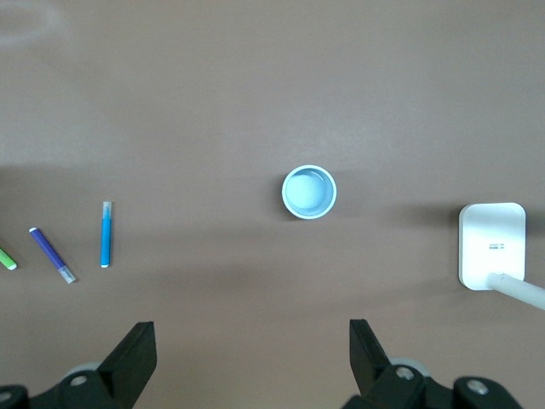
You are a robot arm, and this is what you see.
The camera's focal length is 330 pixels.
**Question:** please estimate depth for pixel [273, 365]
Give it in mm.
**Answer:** ~676 mm

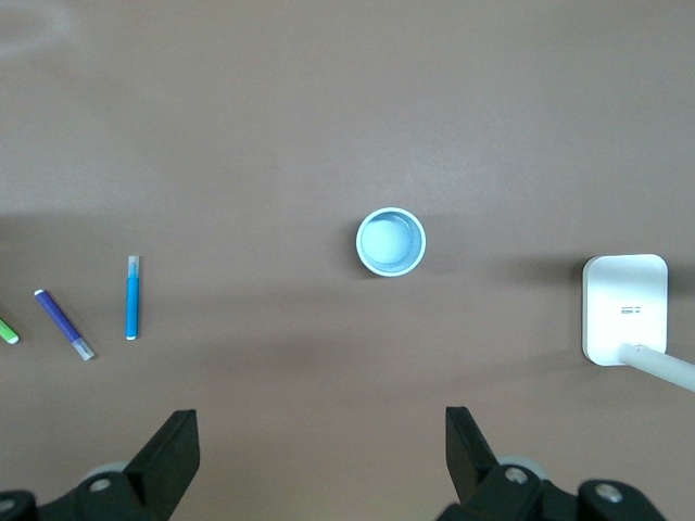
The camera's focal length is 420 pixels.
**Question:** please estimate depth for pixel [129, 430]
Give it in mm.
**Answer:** ~678 mm

